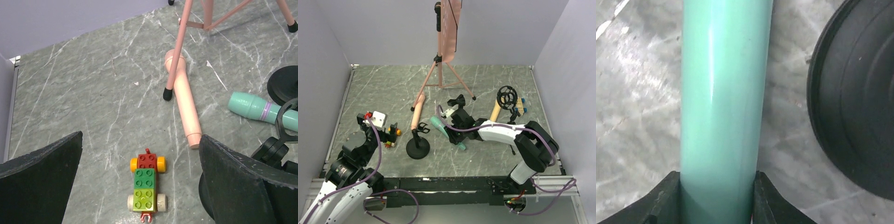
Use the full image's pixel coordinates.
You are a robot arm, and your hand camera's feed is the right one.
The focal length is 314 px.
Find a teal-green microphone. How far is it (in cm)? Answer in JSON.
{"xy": [721, 74], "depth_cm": 11.2}
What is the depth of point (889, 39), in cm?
12.4
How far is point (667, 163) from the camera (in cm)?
16.6
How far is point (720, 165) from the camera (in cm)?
12.1
